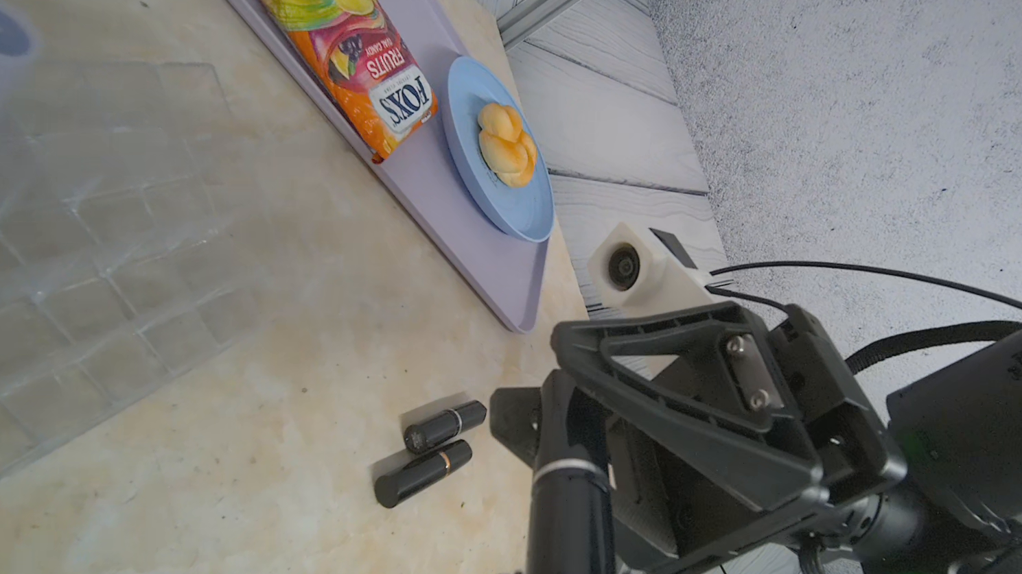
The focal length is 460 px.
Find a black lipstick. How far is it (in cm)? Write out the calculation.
Position in the image: (571, 533)
Edges: (529, 526), (613, 529)
Apparent size = √((613 − 529)² + (529 − 526)²) = 84 px
True size ≈ 1.9 cm
Depth = focal length × true size ÷ apparent size = 460 × 1.9 ÷ 84 = 10.4 cm
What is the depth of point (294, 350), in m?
0.263
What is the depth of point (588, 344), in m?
0.126
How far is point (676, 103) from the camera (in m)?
0.689
